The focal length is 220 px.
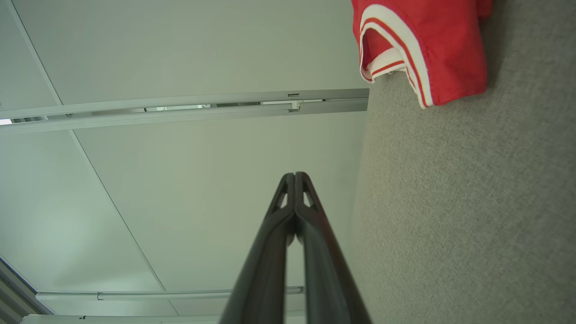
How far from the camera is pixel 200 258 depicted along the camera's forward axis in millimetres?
855

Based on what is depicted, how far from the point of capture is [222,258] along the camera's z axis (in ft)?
2.828

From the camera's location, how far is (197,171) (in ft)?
2.299

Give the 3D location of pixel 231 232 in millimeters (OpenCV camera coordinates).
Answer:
(-204, 264, 812)

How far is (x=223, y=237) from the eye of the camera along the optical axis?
2.693 feet

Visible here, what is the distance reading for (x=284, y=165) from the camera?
2.334 feet

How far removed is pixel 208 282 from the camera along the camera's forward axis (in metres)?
0.913

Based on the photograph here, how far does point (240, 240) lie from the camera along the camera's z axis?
0.832 meters

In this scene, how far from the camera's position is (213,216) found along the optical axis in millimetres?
778

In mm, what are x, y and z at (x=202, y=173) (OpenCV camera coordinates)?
(-268, 44, 706)

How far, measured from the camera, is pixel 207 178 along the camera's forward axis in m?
0.715
